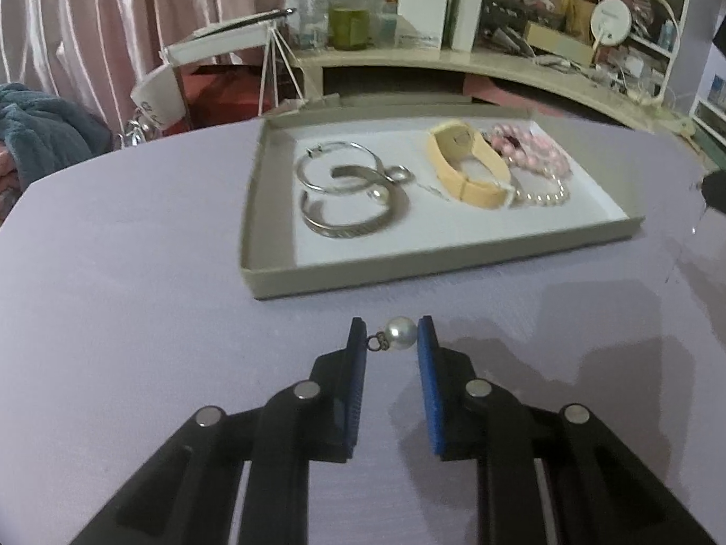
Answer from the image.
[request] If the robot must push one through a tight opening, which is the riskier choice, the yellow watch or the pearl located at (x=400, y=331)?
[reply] the yellow watch
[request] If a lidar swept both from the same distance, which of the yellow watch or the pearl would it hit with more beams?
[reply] the yellow watch
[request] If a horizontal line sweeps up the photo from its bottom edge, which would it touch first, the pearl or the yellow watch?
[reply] the pearl
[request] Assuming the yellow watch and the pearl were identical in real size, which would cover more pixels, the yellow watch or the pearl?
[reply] the pearl
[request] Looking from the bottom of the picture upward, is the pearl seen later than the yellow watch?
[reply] no
